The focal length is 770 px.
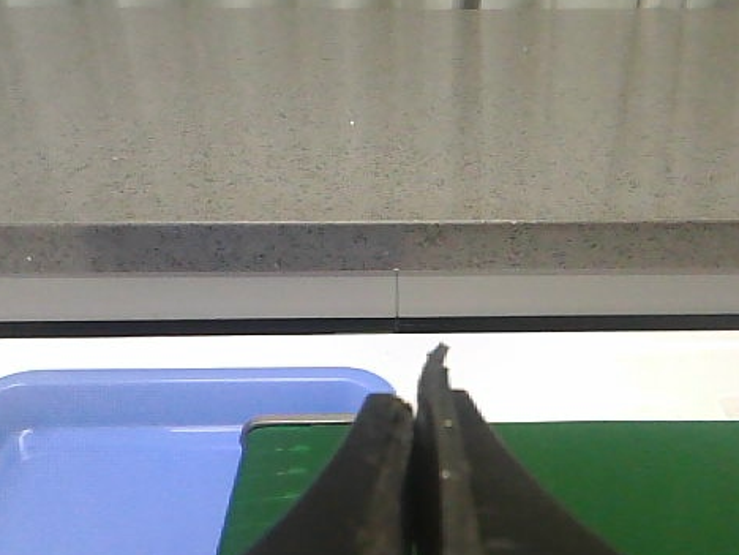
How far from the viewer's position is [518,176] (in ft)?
1.951

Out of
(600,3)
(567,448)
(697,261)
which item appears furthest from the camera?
(600,3)

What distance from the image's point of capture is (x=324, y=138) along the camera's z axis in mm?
668

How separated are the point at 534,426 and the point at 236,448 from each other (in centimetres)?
19.0

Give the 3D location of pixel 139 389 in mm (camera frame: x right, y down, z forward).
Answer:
(-141, 69, 488)

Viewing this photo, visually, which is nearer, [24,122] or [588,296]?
[588,296]

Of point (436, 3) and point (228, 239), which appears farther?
point (436, 3)

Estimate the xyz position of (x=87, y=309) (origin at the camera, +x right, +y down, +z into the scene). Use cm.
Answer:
(-20.5, 2.3, 58.3)

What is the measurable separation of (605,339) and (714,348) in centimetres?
7.7

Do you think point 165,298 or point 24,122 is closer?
point 165,298

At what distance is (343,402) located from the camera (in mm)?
488

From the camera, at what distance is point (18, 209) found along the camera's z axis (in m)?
0.558

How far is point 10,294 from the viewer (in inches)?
22.68

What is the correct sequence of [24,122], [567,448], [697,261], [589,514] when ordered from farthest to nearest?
[24,122] → [697,261] → [567,448] → [589,514]

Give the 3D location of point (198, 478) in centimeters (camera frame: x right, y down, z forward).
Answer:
(-9.9, 11.6, 46.0)

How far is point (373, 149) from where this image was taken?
0.645 meters

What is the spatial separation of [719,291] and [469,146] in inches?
9.05

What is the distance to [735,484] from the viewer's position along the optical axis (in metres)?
0.353

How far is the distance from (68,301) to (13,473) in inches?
5.73

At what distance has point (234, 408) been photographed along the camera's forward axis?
0.491 m

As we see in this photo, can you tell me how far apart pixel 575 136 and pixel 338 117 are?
8.47 inches

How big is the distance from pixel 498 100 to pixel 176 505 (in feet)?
1.620

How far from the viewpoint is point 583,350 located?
0.561 m
